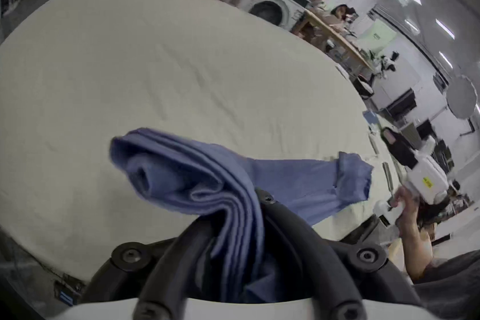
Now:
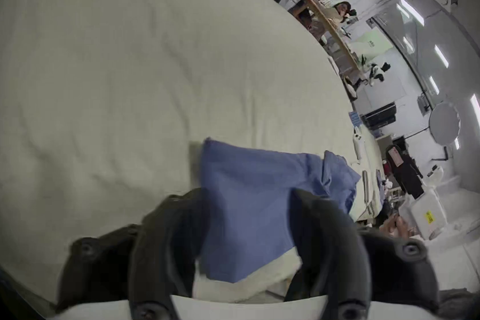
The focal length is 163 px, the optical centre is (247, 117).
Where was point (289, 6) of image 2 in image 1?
[291, 24]
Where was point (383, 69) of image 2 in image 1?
[393, 59]
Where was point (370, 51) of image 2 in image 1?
[377, 44]
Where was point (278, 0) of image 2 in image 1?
[278, 21]
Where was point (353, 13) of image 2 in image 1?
[352, 11]
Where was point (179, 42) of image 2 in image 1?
[221, 95]
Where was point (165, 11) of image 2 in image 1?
[204, 72]
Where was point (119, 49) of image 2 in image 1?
[186, 108]
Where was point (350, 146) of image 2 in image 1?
[366, 143]
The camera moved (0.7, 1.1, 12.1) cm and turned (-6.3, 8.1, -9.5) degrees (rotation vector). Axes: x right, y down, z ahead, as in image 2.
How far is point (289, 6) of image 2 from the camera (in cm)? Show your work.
Match in image 1: (291, 24)
Lens distortion: too large to triangulate
Depth: about 125.3 cm
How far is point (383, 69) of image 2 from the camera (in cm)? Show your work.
Match in image 1: (393, 59)
Lens distortion: too large to triangulate
Depth: about 299.9 cm
